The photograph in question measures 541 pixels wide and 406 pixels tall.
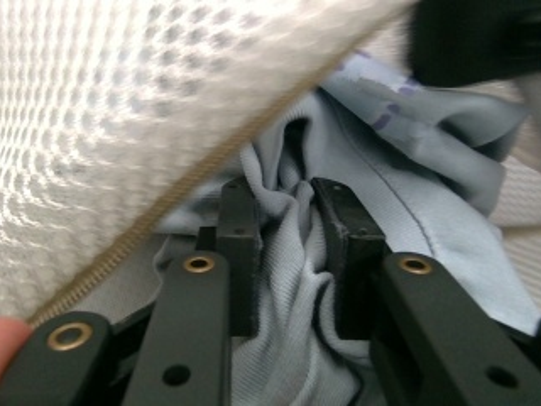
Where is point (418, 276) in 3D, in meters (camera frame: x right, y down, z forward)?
(0.027, 0.014, 0.069)

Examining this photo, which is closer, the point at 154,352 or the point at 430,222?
the point at 154,352

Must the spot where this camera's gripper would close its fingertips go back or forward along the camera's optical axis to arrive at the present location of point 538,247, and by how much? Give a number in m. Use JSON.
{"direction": "forward", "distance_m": 0.078}

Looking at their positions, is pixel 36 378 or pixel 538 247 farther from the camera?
pixel 538 247

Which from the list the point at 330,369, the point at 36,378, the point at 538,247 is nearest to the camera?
the point at 36,378

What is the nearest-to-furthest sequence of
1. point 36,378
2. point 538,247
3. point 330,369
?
1. point 36,378
2. point 330,369
3. point 538,247

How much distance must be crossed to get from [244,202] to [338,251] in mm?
26

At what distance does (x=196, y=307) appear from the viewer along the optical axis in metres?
0.06

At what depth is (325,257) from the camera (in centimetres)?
9.0

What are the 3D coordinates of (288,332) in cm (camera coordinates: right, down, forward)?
(0.4, 3.0, 8.5)

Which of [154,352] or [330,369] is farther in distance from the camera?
[330,369]

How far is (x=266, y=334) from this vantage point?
8.6cm

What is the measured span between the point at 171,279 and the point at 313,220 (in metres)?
0.04

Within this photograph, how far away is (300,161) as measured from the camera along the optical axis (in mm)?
116

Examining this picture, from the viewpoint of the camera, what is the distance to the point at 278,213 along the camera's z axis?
0.10m

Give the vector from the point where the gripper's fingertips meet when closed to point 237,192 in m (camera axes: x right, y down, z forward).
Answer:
(-0.011, -0.010, -0.016)

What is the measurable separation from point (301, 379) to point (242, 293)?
26 millimetres

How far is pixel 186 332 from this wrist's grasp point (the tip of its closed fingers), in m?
0.06

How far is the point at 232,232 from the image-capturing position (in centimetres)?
7.9

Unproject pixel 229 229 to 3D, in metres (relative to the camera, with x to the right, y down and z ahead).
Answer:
(-0.009, 0.006, 0.080)

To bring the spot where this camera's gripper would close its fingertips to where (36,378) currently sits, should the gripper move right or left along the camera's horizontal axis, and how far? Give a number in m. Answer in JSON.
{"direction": "left", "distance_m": 0.034}

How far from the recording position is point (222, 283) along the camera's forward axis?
0.07 metres

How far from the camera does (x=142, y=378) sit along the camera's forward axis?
0.153ft

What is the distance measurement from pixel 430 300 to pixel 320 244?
33mm

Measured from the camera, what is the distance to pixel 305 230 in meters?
0.10
